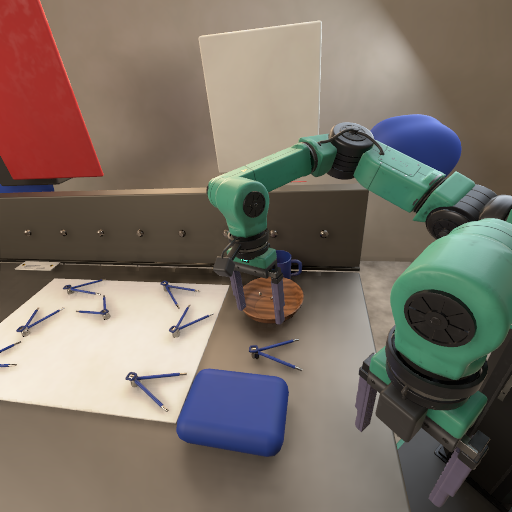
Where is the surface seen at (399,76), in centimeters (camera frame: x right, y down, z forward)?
(83.2, -104.1, 169.1)

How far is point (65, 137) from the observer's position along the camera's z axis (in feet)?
4.157

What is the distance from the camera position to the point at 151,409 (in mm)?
659

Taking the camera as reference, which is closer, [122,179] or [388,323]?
[388,323]

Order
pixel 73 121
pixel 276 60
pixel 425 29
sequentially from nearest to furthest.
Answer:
pixel 276 60
pixel 73 121
pixel 425 29

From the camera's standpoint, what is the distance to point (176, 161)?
2.195 metres

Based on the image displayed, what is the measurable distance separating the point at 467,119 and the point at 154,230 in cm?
191.5

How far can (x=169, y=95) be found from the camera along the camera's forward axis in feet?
6.409

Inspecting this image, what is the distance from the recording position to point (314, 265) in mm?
1065

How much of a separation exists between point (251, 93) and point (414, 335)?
3.592 feet

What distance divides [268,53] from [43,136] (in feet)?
3.381

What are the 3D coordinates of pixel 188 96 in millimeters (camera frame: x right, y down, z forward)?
(-448, -1059, 1937)

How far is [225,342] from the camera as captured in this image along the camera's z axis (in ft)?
2.670

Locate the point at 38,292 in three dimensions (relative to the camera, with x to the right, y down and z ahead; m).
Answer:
(-0.809, 0.136, 1.085)

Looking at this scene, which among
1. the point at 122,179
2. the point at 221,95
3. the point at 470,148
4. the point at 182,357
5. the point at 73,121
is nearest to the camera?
the point at 182,357

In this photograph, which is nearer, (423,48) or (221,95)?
(221,95)

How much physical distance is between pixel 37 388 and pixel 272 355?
1.958 feet

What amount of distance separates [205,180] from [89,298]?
4.682 ft

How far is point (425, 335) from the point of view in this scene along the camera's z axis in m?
0.196

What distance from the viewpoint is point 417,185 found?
522 mm

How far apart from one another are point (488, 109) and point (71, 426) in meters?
2.403

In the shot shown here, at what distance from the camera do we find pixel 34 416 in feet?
2.217

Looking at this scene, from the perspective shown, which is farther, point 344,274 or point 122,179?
point 122,179
